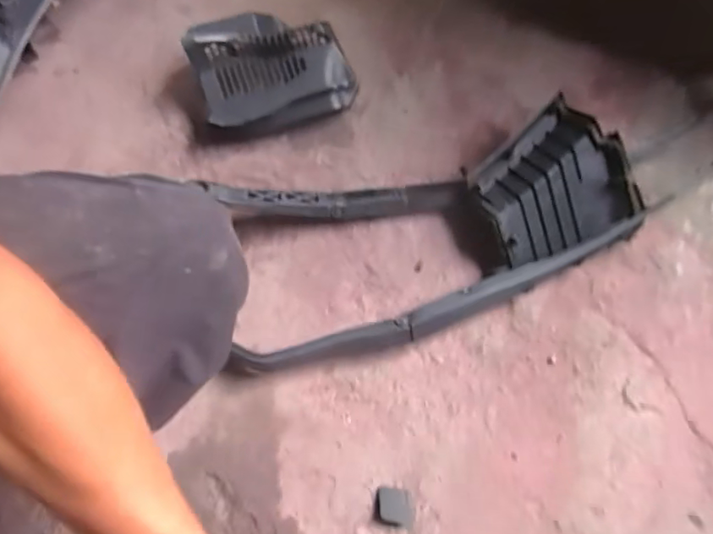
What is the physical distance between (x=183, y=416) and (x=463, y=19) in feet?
2.087

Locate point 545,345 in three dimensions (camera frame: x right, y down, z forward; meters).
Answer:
(0.221, 0.091, 0.624)

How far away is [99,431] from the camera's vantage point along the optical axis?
298 millimetres

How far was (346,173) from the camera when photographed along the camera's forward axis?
0.675 meters

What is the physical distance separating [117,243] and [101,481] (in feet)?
0.491

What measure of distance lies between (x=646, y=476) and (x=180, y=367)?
50.9 centimetres

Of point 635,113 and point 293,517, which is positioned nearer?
point 293,517

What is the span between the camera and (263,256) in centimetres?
64.5

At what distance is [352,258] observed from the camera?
65.0cm

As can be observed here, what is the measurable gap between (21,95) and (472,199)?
0.583 metres

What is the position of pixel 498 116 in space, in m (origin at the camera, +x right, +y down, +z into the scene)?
(0.183, -0.194, 0.690)

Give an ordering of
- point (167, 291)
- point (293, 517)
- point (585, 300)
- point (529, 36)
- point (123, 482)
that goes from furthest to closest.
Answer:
1. point (529, 36)
2. point (585, 300)
3. point (293, 517)
4. point (167, 291)
5. point (123, 482)

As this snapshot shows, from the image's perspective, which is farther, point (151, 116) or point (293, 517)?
point (151, 116)

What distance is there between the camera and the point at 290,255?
2.125ft

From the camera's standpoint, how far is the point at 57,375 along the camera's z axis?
284 mm

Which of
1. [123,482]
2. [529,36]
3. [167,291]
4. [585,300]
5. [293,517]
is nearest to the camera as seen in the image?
[123,482]

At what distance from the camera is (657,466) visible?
1.926 feet

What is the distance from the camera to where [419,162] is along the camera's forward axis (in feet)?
2.229

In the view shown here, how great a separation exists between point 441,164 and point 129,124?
1.315 feet

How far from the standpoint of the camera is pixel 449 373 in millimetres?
618

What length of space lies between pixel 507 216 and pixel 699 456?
341mm

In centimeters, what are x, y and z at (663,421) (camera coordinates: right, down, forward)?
(34.6, 17.4, 60.3)

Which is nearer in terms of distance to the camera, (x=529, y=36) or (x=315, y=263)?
(x=315, y=263)
